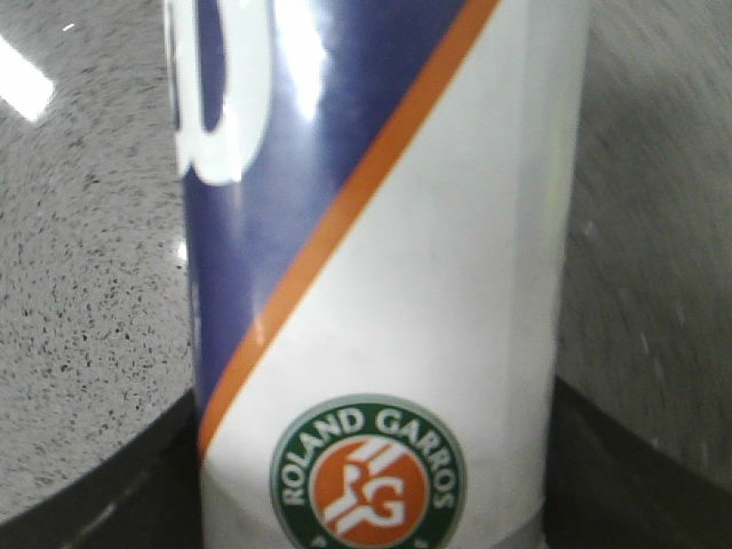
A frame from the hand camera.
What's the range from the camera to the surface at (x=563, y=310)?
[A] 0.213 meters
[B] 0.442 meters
A
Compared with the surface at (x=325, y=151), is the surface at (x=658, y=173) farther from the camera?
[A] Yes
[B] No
A
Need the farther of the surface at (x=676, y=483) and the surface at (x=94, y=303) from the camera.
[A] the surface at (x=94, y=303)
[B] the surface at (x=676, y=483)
A
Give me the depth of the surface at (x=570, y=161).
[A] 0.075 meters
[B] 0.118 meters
A
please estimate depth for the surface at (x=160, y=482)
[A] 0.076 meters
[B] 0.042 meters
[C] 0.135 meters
A
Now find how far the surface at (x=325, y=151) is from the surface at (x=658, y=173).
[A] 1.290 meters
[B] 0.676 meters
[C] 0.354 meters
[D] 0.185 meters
D
